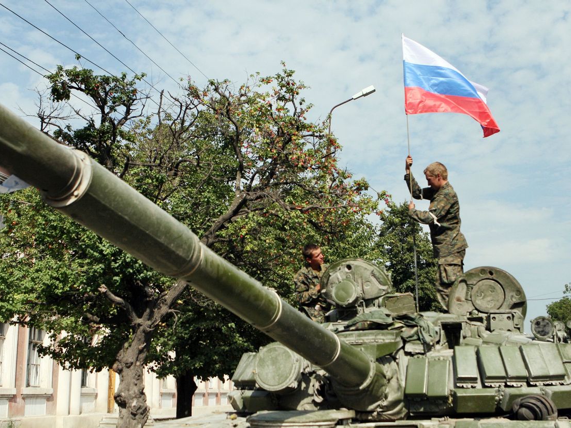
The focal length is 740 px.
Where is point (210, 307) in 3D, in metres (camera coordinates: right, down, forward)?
(-2.21, 2.76, 21.66)

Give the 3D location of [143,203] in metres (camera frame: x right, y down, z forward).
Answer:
(-0.91, -0.07, 4.74)

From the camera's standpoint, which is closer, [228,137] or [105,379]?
[228,137]

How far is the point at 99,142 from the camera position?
63.5 feet

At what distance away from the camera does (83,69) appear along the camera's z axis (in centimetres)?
1854

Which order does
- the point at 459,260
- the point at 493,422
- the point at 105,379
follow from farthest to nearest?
the point at 105,379 > the point at 459,260 > the point at 493,422

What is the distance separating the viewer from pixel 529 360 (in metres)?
8.56

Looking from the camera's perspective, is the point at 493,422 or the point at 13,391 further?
the point at 13,391

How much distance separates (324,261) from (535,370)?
1589 centimetres

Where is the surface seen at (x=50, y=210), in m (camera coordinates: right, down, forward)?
(-6.13, -0.09, 19.21)

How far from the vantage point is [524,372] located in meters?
8.42

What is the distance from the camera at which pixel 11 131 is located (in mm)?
4022

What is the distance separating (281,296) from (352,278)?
44.0 ft

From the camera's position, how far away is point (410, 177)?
11731 mm

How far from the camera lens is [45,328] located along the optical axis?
19683mm

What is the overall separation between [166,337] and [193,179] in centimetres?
518

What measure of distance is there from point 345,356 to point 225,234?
527 inches

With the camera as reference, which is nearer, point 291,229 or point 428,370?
point 428,370

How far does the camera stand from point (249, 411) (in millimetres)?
9220

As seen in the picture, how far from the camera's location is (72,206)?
4.46 m

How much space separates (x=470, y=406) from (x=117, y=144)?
541 inches

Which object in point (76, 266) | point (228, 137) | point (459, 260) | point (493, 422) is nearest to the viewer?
point (493, 422)

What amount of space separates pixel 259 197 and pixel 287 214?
1.01 meters
